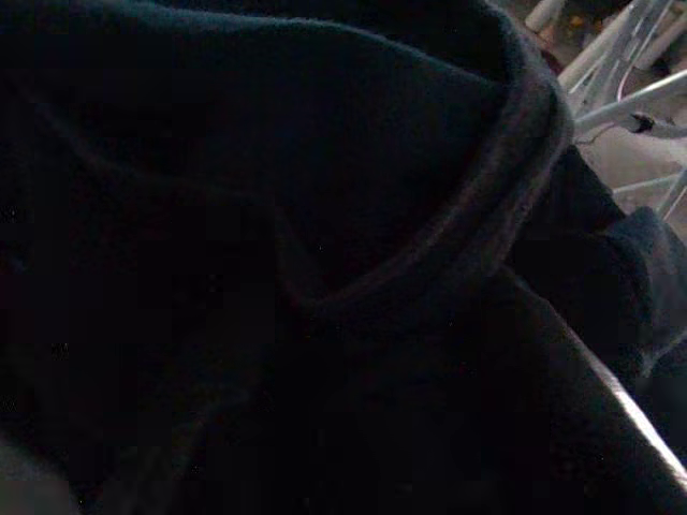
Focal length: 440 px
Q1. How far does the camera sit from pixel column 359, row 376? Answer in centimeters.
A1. About 7.6cm

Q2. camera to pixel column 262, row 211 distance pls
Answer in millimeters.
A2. About 74mm

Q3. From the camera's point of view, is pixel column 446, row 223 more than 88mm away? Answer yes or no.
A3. No

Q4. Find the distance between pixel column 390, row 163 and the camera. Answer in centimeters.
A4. About 7.0cm

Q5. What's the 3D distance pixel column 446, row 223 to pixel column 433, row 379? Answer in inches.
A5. About 1.1in

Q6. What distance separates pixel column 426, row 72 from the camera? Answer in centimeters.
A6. About 6.7cm

